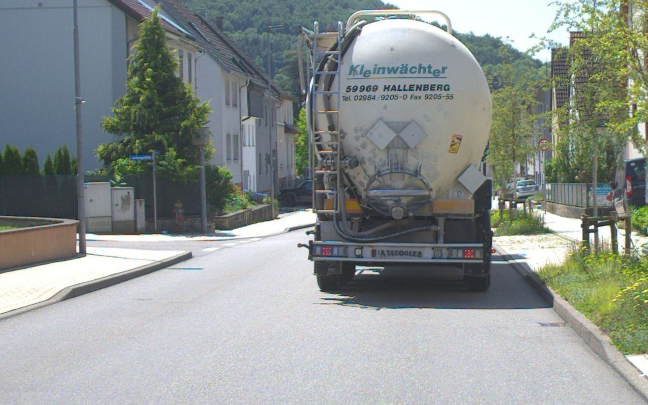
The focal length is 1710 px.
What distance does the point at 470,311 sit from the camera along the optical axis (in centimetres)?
2102

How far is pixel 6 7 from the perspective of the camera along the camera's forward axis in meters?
57.4

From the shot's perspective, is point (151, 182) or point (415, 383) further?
point (151, 182)

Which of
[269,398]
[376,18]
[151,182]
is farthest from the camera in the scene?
[151,182]

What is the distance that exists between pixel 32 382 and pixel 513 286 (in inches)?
536

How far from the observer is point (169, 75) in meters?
53.2

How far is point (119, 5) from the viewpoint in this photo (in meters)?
57.2

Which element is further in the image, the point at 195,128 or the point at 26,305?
the point at 195,128

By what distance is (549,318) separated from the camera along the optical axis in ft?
64.9

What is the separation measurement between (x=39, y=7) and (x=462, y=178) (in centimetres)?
3715

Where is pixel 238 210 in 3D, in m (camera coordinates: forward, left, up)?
(61.94, 3.11, -0.29)

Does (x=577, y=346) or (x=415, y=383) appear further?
(x=577, y=346)

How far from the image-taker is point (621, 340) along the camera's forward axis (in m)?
15.8

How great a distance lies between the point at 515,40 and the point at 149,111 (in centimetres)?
1133

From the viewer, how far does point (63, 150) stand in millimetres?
57487

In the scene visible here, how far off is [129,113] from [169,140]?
5676 millimetres

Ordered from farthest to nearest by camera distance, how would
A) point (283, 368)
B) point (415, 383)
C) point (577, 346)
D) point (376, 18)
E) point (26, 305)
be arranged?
point (376, 18) > point (26, 305) > point (577, 346) > point (283, 368) > point (415, 383)

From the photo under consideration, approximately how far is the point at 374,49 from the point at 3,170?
28800 millimetres

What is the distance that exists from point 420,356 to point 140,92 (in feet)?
140

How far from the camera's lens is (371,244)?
2208 centimetres

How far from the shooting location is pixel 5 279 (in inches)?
1013

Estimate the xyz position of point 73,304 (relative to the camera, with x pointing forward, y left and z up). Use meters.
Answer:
(22.18, 3.24, -1.32)

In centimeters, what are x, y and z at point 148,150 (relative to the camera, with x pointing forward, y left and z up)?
(5273, 539, 157)
